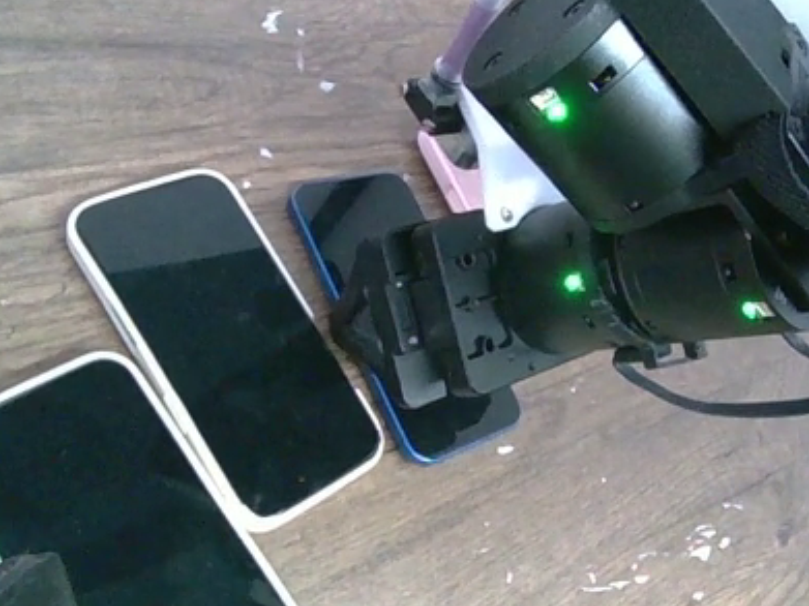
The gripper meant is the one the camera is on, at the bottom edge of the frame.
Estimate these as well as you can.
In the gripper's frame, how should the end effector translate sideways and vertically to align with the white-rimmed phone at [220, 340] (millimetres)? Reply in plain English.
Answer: The sideways and vertical offset from the gripper's axis to the white-rimmed phone at [220, 340] is 92 mm to the left and 81 mm down.
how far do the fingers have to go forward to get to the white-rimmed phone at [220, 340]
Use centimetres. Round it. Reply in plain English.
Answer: The forward offset of the white-rimmed phone at [220, 340] from the gripper's fingertips along the gripper's axis is 22 cm.
